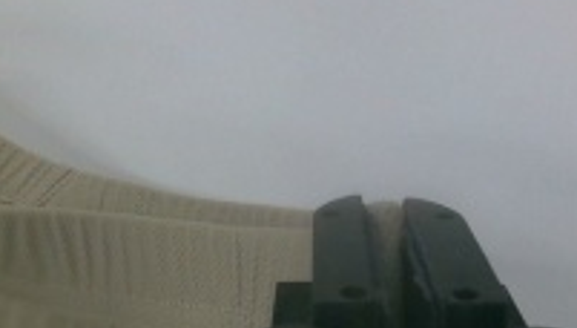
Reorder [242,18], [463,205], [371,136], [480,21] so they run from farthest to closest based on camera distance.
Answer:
[242,18]
[480,21]
[371,136]
[463,205]

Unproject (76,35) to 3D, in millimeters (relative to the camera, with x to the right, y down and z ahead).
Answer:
(-98, -59, 302)

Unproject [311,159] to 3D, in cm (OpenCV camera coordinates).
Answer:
(0.8, -0.1, 21.2)

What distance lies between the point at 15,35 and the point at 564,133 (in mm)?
254

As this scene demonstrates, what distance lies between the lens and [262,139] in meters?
0.22

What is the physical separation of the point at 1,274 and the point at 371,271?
12.8 cm

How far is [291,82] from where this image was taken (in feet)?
0.80

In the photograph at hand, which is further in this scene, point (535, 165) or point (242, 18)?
point (242, 18)

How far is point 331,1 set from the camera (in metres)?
0.28

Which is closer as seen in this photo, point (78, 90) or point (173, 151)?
point (173, 151)

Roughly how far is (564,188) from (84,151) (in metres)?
0.17

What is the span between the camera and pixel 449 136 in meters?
0.21

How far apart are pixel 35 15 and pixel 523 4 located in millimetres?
232

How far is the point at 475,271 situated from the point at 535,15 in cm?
18.9

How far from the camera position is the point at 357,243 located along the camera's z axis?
8.8cm

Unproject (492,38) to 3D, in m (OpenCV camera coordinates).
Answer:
(0.078, -0.047, 0.236)

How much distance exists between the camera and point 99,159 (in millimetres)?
232

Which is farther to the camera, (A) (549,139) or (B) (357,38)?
(B) (357,38)

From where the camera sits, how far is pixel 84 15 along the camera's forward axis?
313 millimetres

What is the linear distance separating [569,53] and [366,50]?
75 millimetres

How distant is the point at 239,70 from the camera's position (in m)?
0.26

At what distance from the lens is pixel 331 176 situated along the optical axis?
204mm

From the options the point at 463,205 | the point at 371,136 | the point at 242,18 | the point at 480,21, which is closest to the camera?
the point at 463,205
